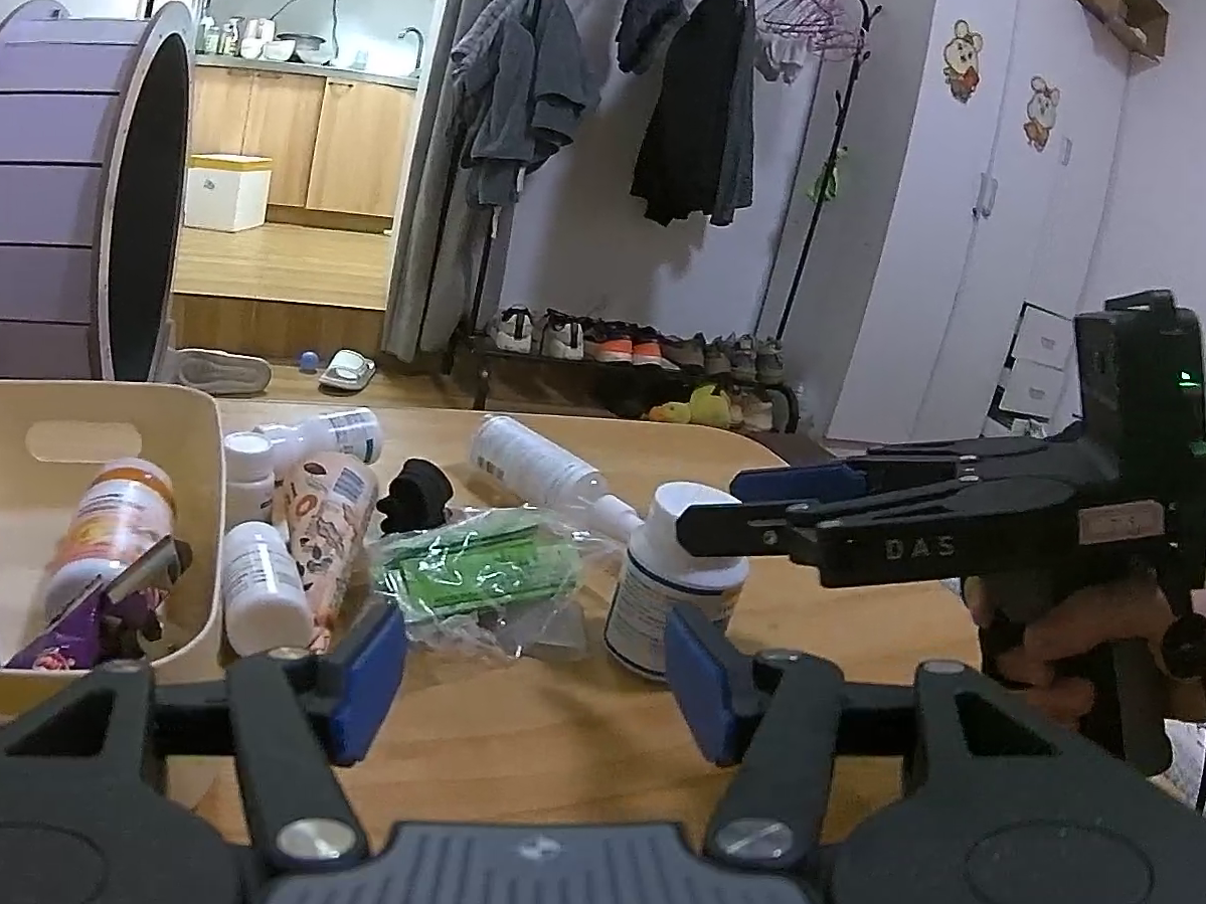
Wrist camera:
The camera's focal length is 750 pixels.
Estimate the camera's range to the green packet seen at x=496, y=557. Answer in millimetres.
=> Depth: 309 mm.
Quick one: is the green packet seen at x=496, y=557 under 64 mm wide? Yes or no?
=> Yes.
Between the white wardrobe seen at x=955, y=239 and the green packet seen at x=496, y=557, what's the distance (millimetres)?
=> That's roughly 2281 mm.
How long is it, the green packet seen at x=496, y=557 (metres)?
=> That's around 0.085 m.
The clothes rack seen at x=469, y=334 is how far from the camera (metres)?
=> The clothes rack seen at x=469, y=334 sits about 2.056 m away.
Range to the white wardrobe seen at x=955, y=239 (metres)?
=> Roughly 2.029 m.
